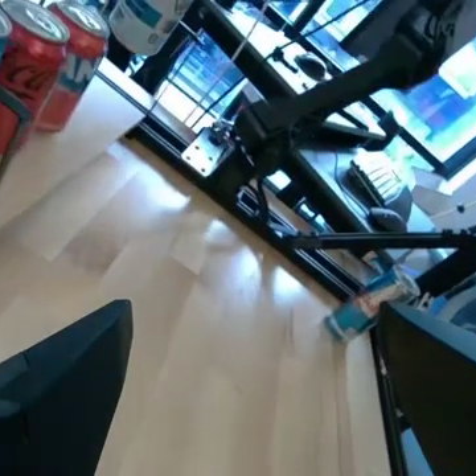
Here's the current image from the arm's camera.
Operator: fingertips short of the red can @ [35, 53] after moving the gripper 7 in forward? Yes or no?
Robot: Yes
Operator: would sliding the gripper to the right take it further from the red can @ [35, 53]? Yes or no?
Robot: Yes
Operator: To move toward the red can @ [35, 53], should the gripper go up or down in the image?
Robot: Up
